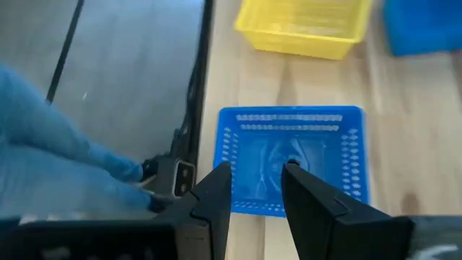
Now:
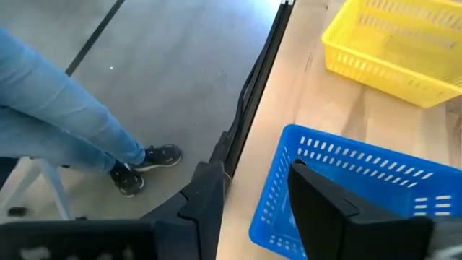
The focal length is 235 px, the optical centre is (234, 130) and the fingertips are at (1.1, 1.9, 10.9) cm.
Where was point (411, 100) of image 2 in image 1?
[326, 57]
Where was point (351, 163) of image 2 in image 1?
[281, 124]
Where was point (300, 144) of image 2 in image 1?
[238, 121]
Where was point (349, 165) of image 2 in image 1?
[281, 126]
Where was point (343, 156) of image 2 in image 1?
[274, 121]
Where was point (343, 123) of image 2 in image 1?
[277, 92]
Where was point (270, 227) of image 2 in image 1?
[234, 195]
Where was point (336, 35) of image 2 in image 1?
[249, 21]
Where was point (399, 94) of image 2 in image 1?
[315, 54]
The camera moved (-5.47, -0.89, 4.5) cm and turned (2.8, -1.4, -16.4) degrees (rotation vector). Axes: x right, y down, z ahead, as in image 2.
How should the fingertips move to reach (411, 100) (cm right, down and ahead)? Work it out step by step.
Match in image 1: (326, 57)
Lens distortion: small
Without the rotation = (326, 57) rotated by (-2.8, 1.4, 16.4) degrees = (347, 98)
Shift in x = 347 - 411 = -64 px
Pixels from centre = 347 - 234 = 113 px
Depth = (focal length * move right - pixels from centre * move ahead) / shift = (235 * (-5.47) - 113 * 4.5) / (-64) = (-1285.45 - 508.5) / (-64) = -1793.95 / (-64) = 28.0 cm
Right of the camera ~ 21.5 cm
Down from the camera ~ -3.7 cm
From the fingertips = (right, down, depth) - fingertips = (21.5, -3.7, 28.0) - (1.1, 1.9, 10.9) = (20.4, -5.6, 17.1) cm
Would the fingertips close on that exact spot? no
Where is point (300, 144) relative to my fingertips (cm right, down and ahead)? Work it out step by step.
Match in image 1: (238, 121)
Lens distortion: small
Without the rotation = (238, 121) rotated by (-2.8, 1.4, 16.4) degrees = (244, 135)
Shift in x = 244 - 300 = -56 px
Pixels from centre = 244 - 234 = 10 px
Depth = (focal length * move right - pixels from centre * move ahead) / shift = (235 * (-5.47) - 10 * 4.5) / (-56) = (-1285.45 - 45) / (-56) = -1330.45 / (-56) = 23.8 cm
Right of the camera = (x - centre x) * depth / focal length = (300 - 234) * 23.8 / 235 = 6.7 cm
Down from the camera = (y - centre y) * depth / focal length = (144 - 130) * 23.8 / 235 = 1.4 cm
From the fingertips = (right, down, depth) - fingertips = (6.7, 1.4, 23.8) - (1.1, 1.9, 10.9) = (5.6, -0.5, 12.9) cm
Would the fingertips close on that exact spot? no
